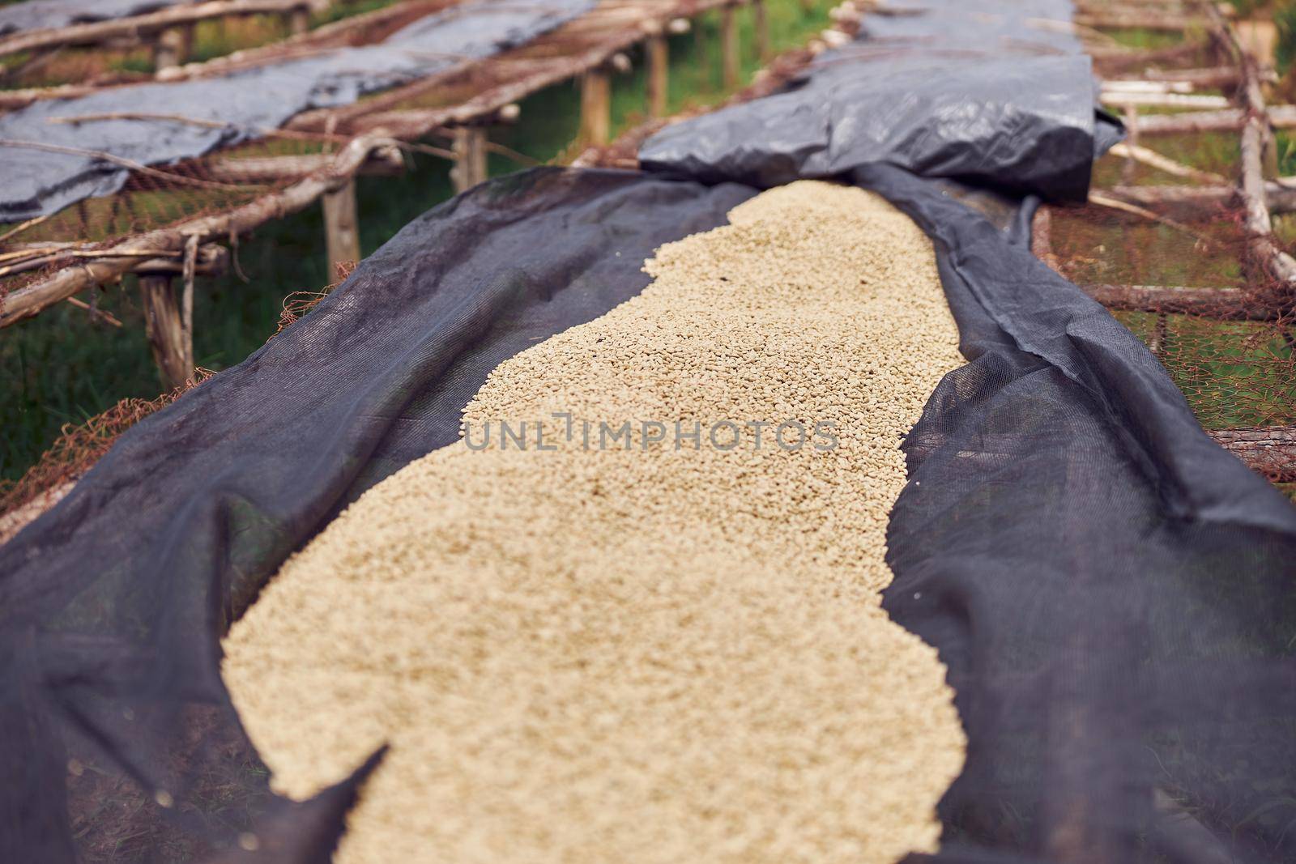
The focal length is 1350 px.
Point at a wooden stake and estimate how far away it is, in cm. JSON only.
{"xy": [166, 329], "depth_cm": 376.9}
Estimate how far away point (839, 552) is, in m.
2.853
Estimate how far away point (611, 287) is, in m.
3.593
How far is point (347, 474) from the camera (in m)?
2.825
